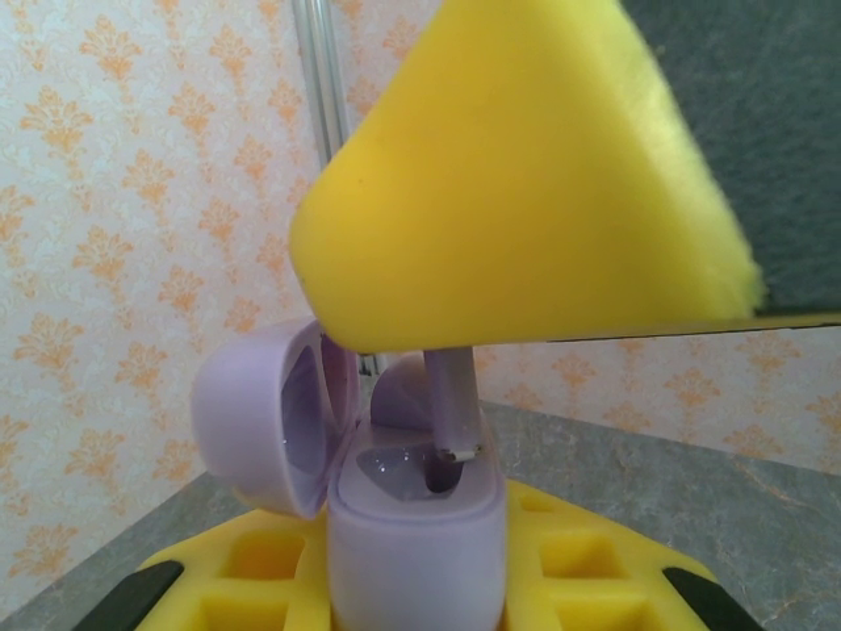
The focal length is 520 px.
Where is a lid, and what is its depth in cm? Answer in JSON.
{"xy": [276, 395], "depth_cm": 5.5}
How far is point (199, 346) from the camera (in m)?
0.609
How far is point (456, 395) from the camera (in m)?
0.062
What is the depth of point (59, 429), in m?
0.488
